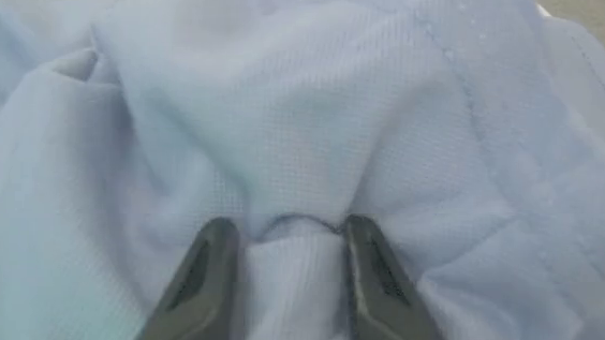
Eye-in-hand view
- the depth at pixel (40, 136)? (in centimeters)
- 10.7 cm
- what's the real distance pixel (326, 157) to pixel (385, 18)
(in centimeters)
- 3.1 cm
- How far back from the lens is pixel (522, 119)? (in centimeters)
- 10.5 cm
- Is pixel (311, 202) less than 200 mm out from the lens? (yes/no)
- Yes
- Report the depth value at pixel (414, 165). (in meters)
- 0.103 m
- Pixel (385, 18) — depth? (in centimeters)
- 10.5 cm
